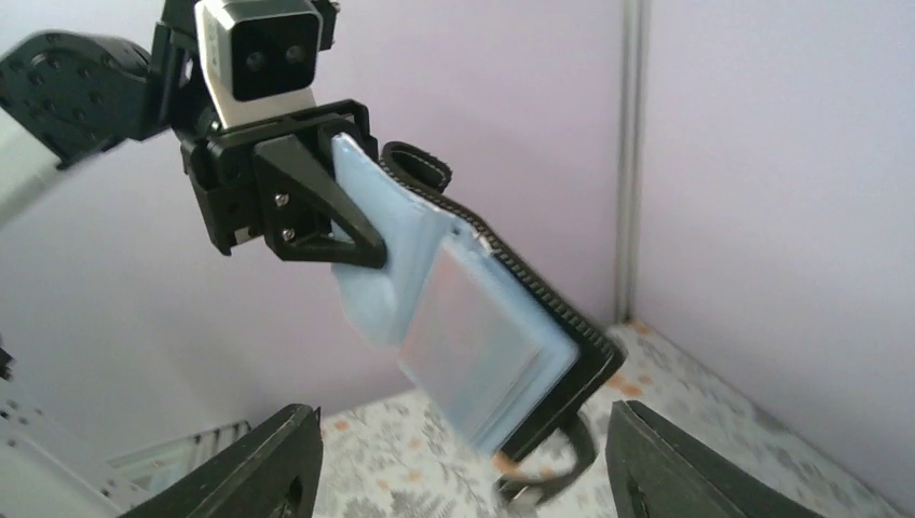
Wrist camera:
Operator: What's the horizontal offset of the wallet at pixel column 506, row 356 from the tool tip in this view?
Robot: 1.3 centimetres to the right
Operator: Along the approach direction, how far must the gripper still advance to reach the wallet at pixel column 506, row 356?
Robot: 6.3 centimetres
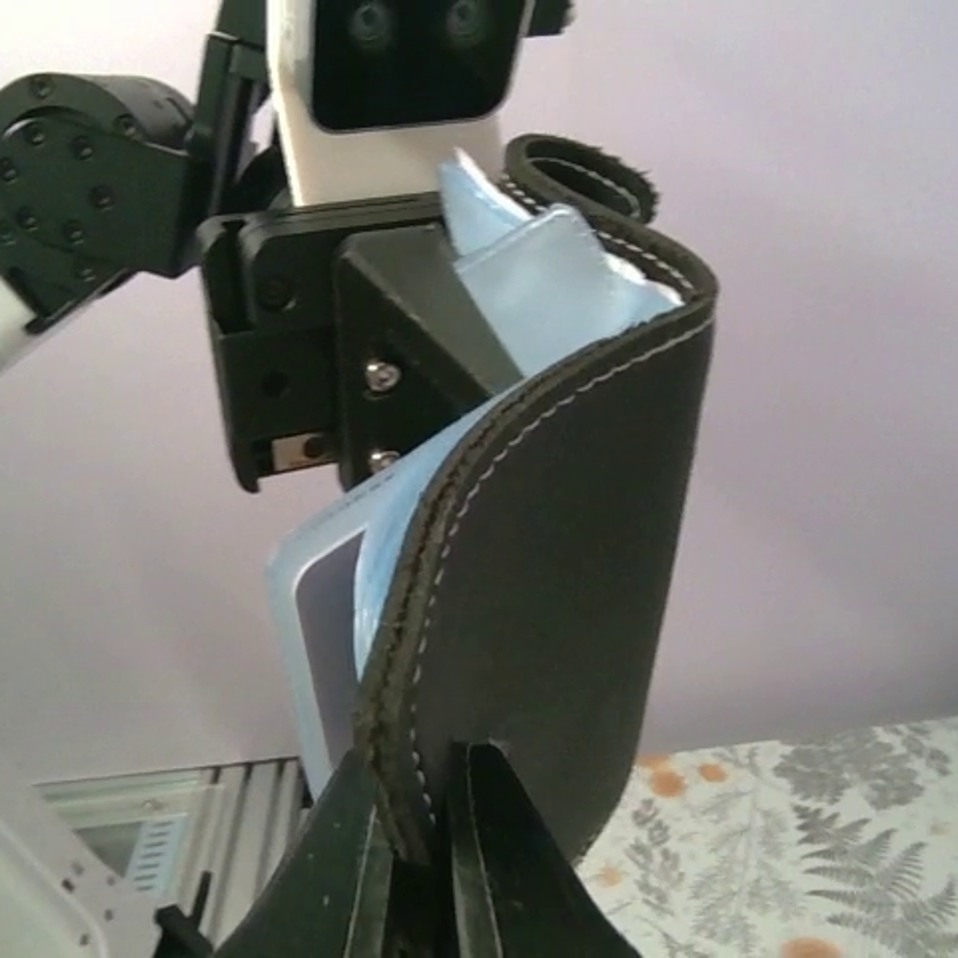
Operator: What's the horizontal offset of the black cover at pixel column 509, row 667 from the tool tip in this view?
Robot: 0.8 centimetres to the right
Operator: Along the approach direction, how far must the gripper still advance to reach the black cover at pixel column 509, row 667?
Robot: 0.5 centimetres
